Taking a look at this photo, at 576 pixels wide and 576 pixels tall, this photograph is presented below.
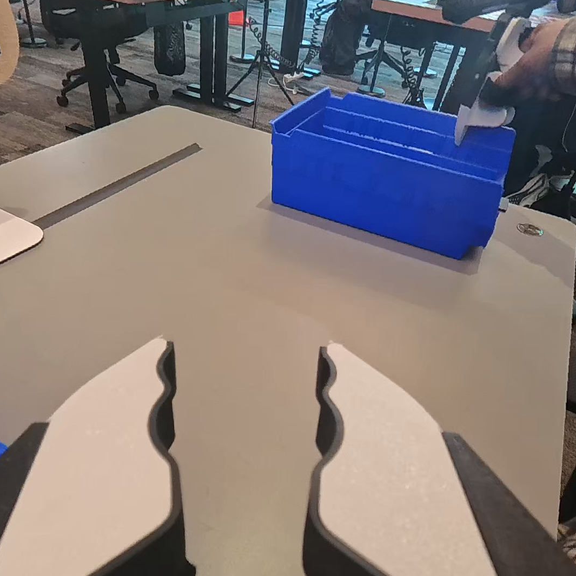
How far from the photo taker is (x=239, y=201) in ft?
2.12

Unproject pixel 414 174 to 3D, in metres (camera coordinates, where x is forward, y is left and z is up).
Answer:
(0.551, -0.140, 0.118)

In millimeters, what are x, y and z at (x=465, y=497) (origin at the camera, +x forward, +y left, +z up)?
(74, -31, -38)

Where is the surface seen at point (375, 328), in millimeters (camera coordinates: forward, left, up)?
(454, -87, -47)

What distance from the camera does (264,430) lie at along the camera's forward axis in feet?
1.08

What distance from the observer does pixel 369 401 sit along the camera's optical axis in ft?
0.33

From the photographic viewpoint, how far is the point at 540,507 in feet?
1.02

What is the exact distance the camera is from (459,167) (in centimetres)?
71.8

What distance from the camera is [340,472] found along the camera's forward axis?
0.08 meters

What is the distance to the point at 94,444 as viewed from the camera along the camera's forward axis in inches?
3.08

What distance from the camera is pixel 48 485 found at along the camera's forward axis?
0.222 feet

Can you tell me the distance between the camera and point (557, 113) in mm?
1966
